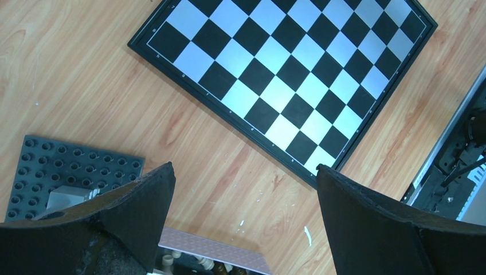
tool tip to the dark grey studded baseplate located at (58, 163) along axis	0.075 m
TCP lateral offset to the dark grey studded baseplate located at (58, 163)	0.216 m left
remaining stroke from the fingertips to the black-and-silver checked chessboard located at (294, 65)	0.202 m
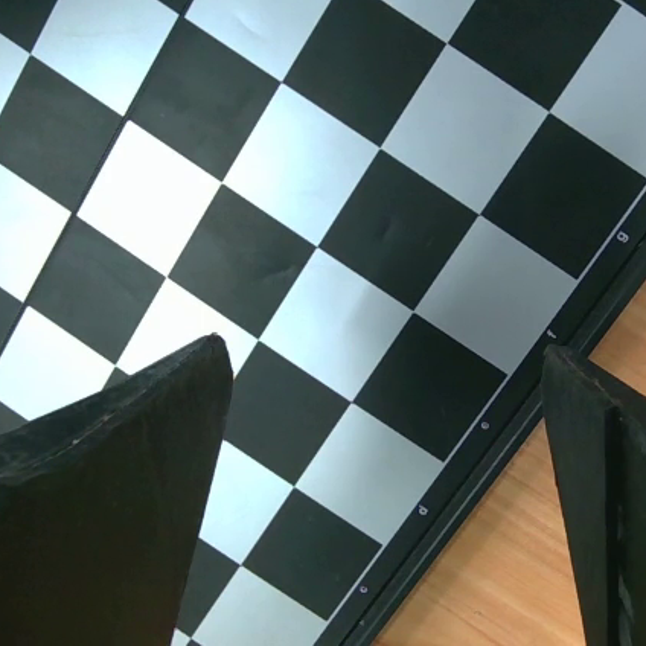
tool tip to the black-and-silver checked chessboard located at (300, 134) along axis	0.077 m
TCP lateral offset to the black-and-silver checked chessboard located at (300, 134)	0.027 m left
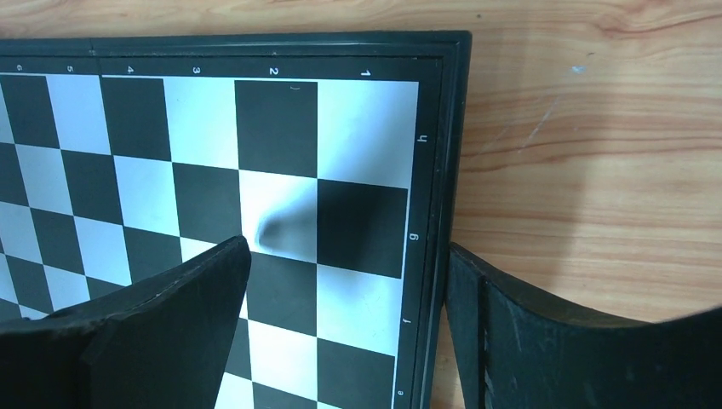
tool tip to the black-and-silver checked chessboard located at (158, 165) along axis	0.041 m
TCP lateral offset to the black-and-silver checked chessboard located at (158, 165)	0.088 m left
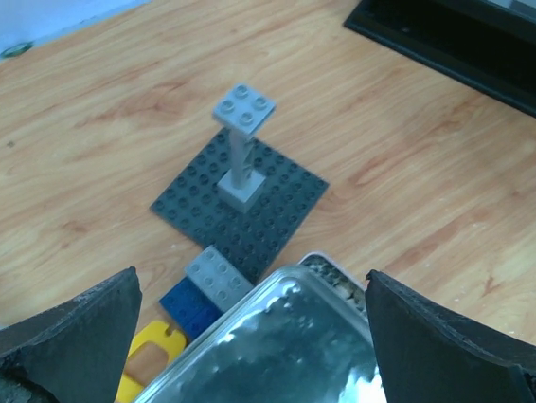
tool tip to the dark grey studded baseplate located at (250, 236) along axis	0.160 m
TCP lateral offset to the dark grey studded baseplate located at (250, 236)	0.005 m left
